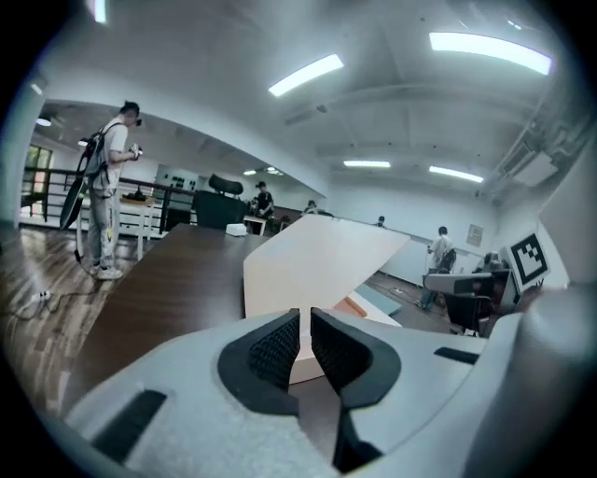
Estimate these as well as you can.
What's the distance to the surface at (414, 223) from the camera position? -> 3.544 m.
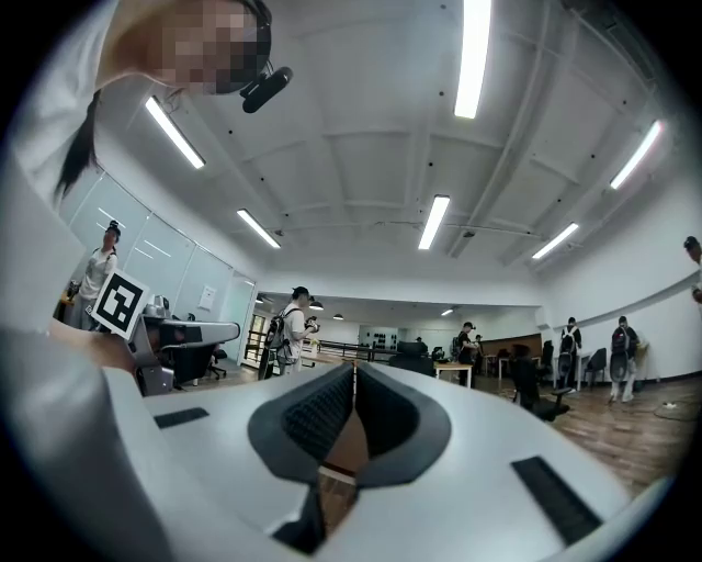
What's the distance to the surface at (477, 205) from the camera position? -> 2.338 m.
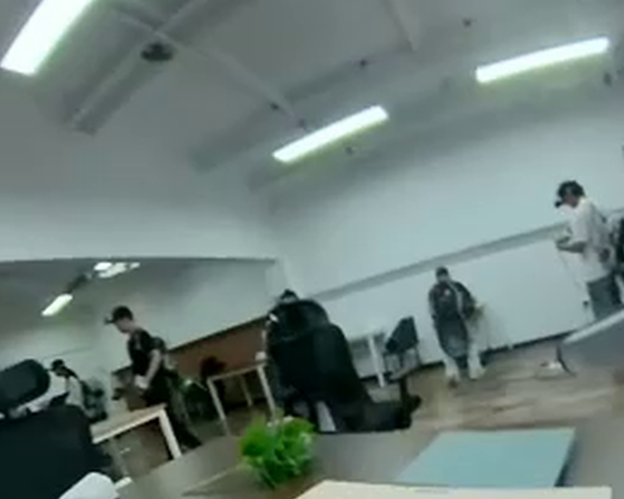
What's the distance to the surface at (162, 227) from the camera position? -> 4.043 m.
